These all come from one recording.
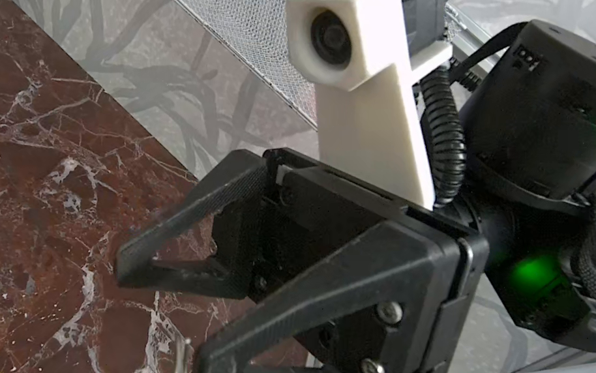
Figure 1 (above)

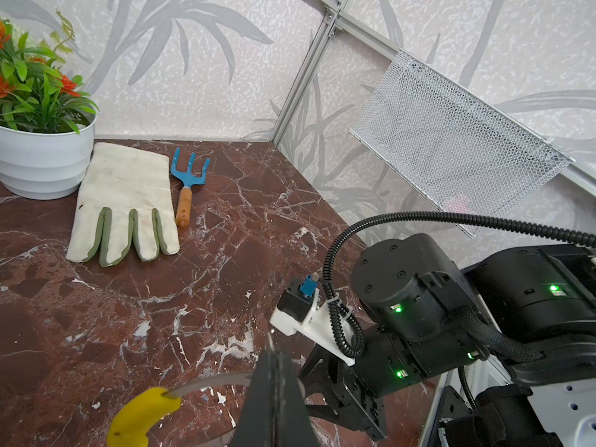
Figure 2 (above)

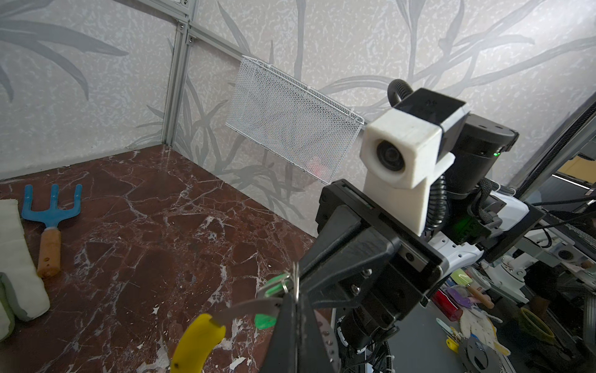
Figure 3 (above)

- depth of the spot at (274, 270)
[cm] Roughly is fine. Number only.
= 52
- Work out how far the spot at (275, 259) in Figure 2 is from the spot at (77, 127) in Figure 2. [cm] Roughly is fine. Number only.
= 36
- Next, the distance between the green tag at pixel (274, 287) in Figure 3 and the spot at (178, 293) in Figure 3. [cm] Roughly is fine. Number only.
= 35
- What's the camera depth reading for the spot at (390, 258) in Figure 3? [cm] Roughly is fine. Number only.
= 14
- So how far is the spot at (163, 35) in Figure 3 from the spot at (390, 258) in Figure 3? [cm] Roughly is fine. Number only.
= 79
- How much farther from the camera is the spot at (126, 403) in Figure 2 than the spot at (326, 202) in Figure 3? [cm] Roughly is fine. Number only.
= 6
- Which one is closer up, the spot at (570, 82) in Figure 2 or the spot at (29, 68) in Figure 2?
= spot at (29, 68) in Figure 2
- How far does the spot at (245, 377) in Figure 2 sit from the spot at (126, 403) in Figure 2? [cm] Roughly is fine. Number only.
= 13
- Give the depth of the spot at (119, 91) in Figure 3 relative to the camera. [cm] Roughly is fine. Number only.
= 57
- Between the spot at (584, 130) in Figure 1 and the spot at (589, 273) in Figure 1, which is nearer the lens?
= spot at (584, 130) in Figure 1
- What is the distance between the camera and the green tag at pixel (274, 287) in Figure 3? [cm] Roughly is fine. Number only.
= 12
